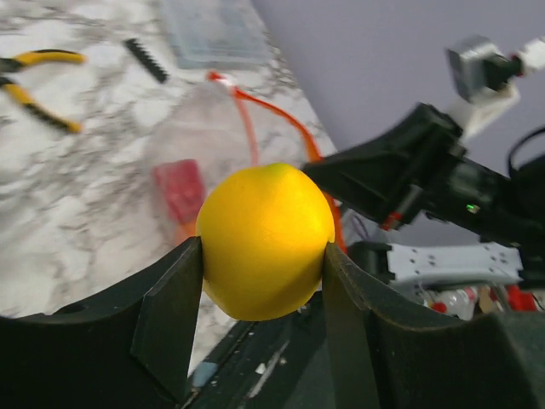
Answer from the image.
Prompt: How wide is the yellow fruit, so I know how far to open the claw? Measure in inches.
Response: Around 2.2 in, I'd say.

